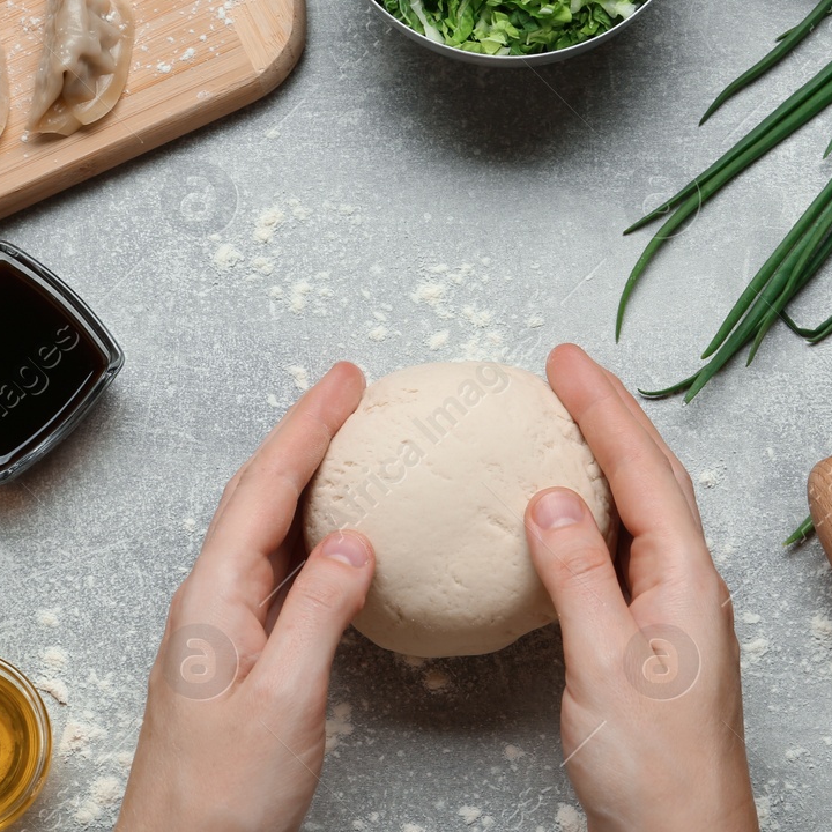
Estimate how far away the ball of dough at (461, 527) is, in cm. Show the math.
Edge pixels: (303, 508), (613, 508)
Physical span ≈ 11.1 cm
Span in the image = 613 − 303 = 310 px
Focal length ≈ 1720 px
Depth = focal length × physical span / span in the image = 1720 × 11.1 / 310 = 61.6 cm
